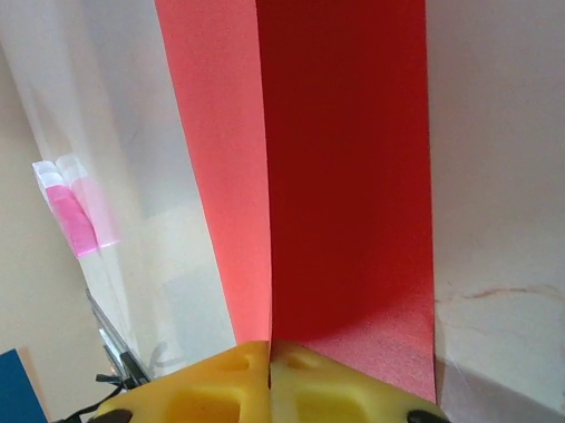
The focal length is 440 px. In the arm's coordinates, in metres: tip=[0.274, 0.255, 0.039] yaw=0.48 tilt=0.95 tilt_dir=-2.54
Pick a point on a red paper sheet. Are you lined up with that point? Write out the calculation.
Red paper sheet: pixel (339, 10)
Where the gripper would land, going straight down: (323, 331)
Offset right in the image ≈ -0.011 m (measured parallel to the ground, though from here the point appears right of the landing spot)
Offset up in the image ≈ 0.067 m
Image right, in the arm's axes = (cos(yaw), sin(yaw)) = (cos(0.48), sin(0.48)) = (0.887, 0.462)
Image up, in the arm's axes = (-sin(yaw), cos(yaw)) = (-0.462, 0.887)
Move = offset right · image right + offset up · image up = -0.011 · (0.887, 0.462) + 0.067 · (-0.462, 0.887) = (-0.041, 0.054) m
New position = tip + move = (0.274, 0.255) + (-0.041, 0.054) = (0.233, 0.309) m
Distance to move = √((-0.041)² + 0.054²) = 0.068 m
Lined up (within 0.02 m)? 0.068 ≥ 0.02, so no
